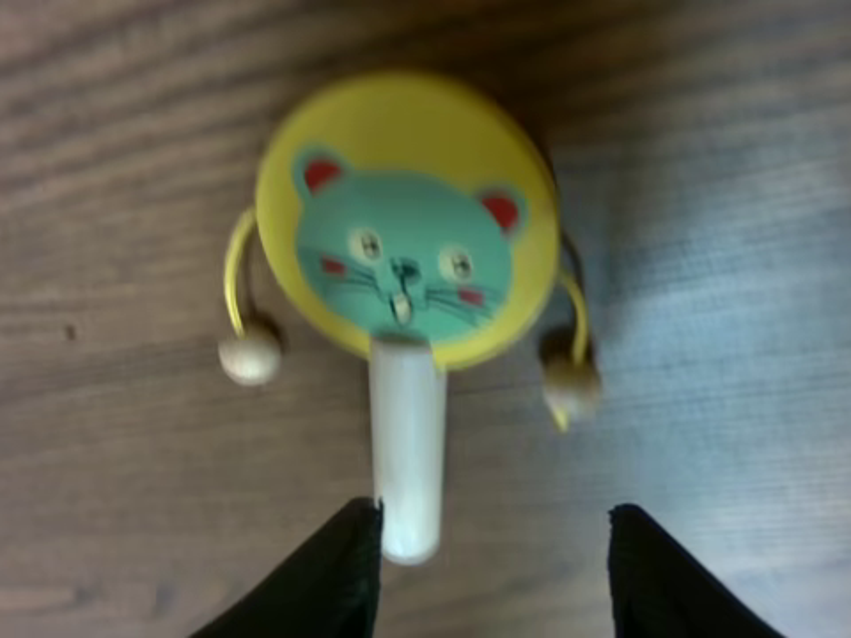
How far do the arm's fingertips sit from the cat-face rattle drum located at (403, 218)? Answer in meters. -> 0.052 m
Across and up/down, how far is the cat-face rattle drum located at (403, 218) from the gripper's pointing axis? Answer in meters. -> left 0.015 m, up 0.046 m
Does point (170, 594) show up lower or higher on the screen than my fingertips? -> lower
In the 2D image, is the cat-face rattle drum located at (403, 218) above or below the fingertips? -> above
